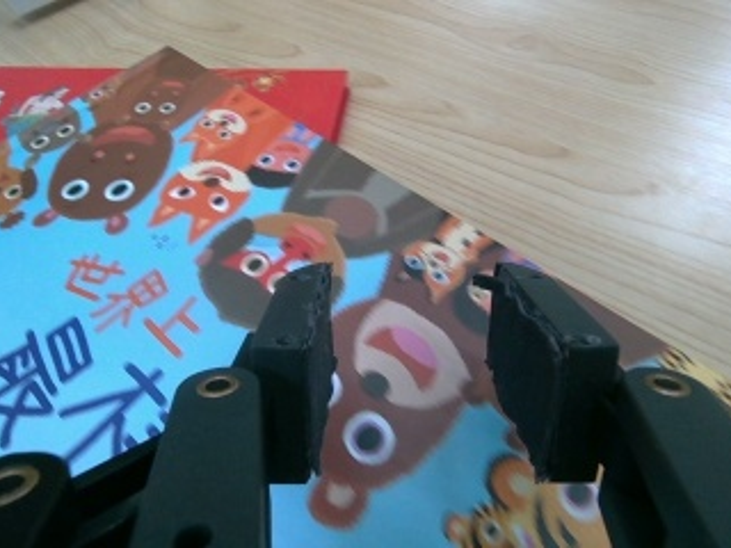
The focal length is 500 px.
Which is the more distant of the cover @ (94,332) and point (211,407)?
the cover @ (94,332)
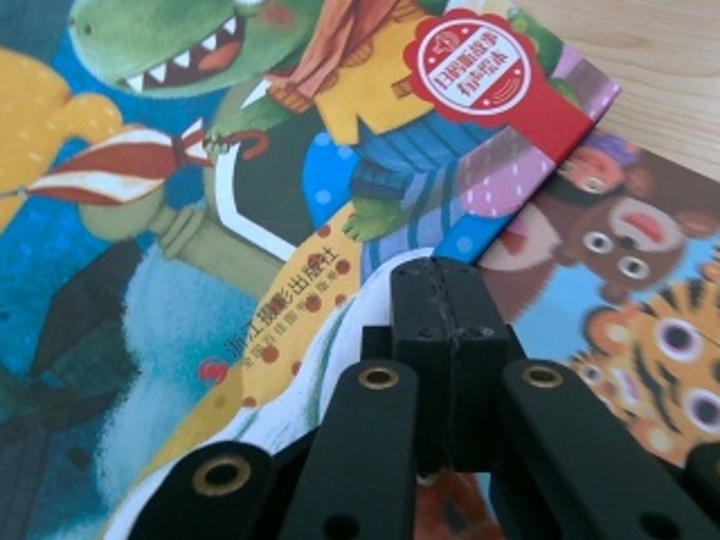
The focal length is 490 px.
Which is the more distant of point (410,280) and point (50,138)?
point (50,138)
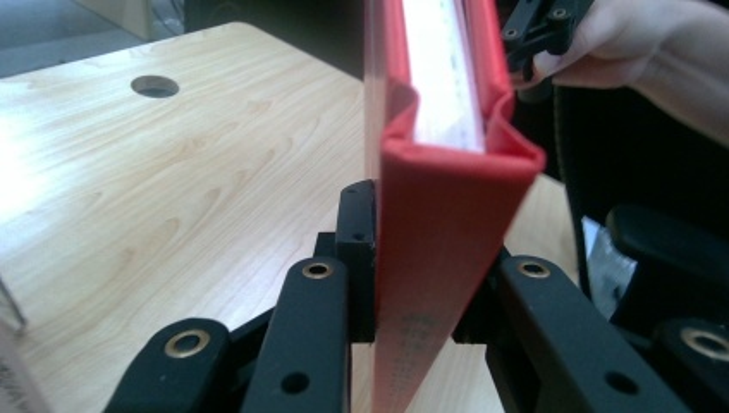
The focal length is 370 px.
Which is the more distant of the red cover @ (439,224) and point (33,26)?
point (33,26)
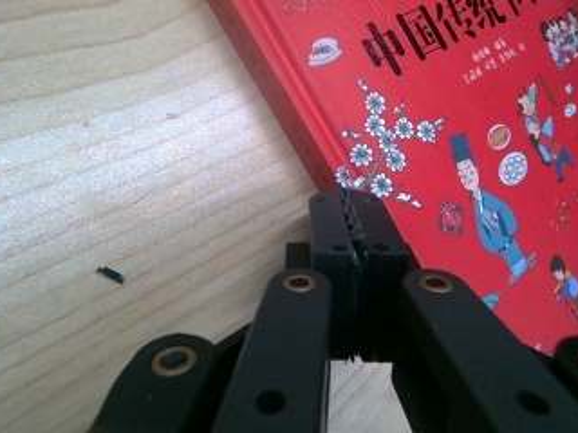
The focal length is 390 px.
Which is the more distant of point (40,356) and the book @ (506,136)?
the book @ (506,136)
